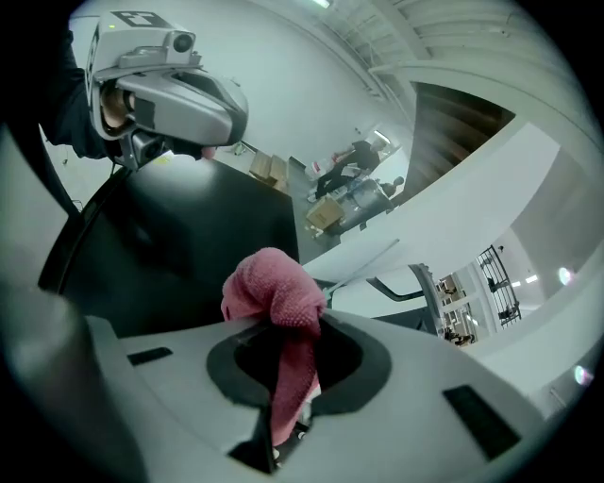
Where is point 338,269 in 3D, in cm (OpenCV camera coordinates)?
(39.5, 31.8, 138.8)

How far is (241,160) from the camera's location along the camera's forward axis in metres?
2.430

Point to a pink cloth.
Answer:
(275, 292)

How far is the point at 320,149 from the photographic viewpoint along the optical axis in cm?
298.0

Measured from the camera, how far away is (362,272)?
50.26 inches

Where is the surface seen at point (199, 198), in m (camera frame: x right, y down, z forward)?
(-0.187, -0.074, 0.234)

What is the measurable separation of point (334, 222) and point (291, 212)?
1964mm

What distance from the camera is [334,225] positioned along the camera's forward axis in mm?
2395

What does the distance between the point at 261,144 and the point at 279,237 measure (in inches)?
130.61

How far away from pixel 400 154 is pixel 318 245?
3229 millimetres

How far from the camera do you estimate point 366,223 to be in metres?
1.822

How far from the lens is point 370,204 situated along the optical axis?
2.031 m

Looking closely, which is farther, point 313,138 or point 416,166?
point 313,138

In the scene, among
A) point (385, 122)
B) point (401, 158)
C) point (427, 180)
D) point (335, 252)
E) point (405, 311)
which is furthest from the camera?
point (401, 158)

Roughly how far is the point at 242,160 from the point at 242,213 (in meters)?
2.772

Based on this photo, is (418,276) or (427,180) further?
(427,180)

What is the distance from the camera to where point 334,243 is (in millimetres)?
2136

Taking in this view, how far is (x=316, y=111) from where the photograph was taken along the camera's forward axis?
7.537 ft
